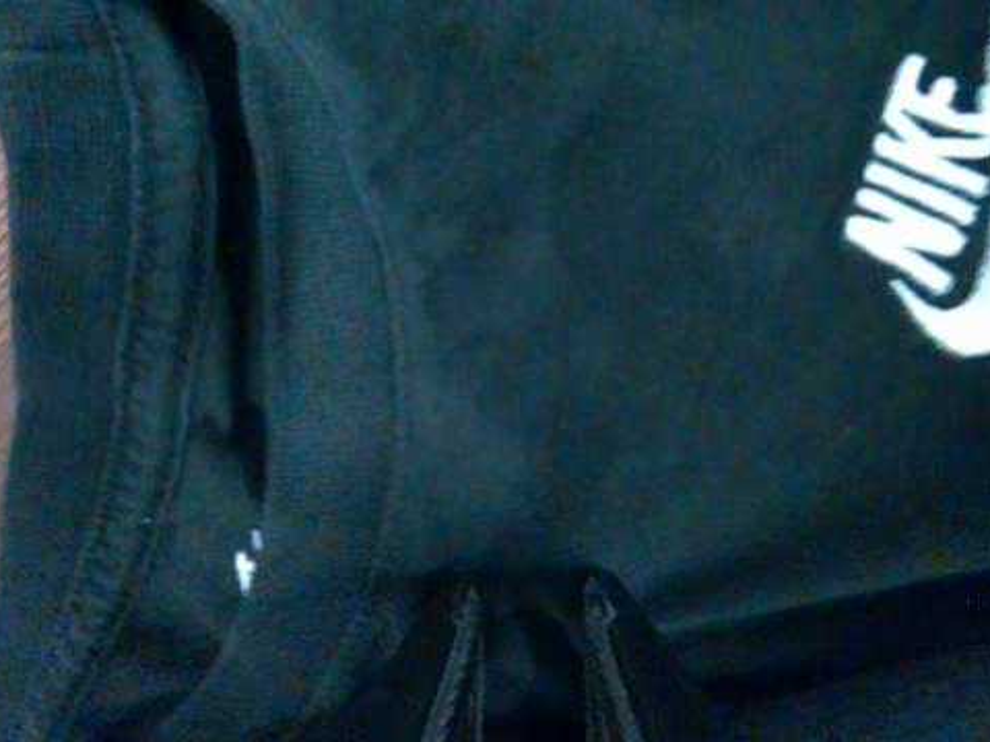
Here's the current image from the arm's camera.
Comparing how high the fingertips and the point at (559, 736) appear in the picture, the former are higher.
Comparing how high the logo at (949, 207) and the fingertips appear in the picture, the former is higher.
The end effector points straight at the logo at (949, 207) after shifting 65 mm to the right and 50 mm up.
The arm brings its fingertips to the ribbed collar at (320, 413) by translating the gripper 35 mm to the left, 17 mm up and 26 mm forward.
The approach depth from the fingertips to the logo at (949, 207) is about 34 mm.
